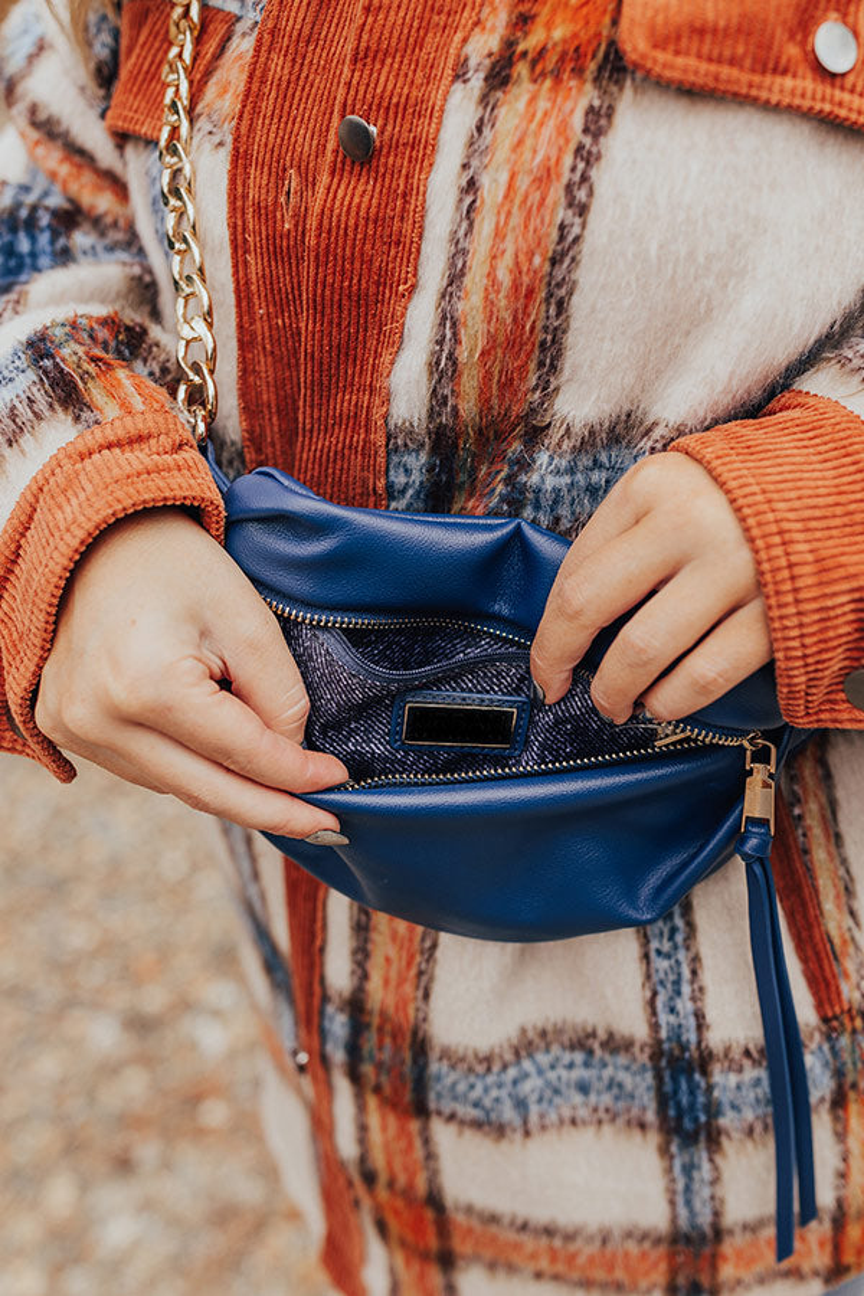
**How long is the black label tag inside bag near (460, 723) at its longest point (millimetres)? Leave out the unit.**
47

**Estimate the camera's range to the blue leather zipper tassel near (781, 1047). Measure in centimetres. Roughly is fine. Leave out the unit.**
68

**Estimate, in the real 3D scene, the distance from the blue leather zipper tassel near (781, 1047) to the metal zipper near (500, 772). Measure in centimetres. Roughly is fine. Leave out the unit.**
17

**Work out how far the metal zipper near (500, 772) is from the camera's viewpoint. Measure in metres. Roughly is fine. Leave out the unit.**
0.67

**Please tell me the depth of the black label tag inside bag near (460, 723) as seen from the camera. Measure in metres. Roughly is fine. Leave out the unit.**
0.67

